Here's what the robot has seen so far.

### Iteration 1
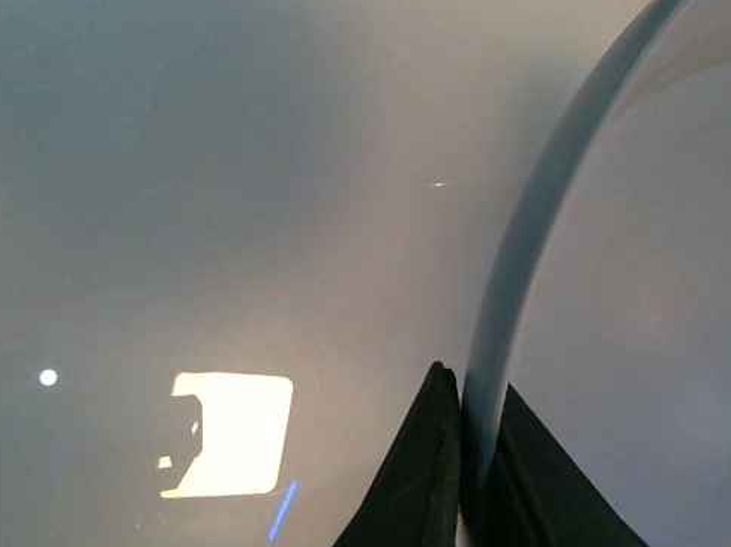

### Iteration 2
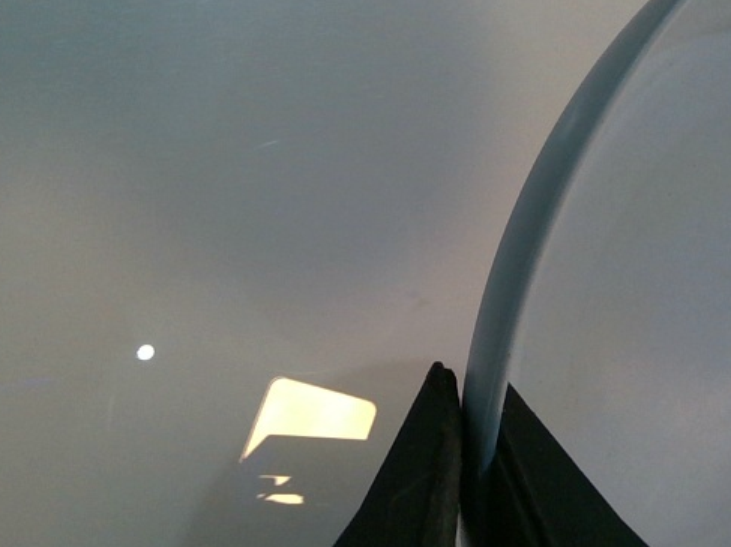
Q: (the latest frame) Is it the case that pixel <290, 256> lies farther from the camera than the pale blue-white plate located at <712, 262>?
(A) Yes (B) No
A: (A)
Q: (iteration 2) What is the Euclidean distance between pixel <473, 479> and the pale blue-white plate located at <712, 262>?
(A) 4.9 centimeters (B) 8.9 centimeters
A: (B)
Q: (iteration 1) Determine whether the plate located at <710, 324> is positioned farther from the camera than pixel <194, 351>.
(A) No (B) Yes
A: (A)
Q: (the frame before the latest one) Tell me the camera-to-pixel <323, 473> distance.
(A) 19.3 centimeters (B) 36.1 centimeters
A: (B)
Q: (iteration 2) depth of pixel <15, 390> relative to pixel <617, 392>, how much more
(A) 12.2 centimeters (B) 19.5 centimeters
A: (A)
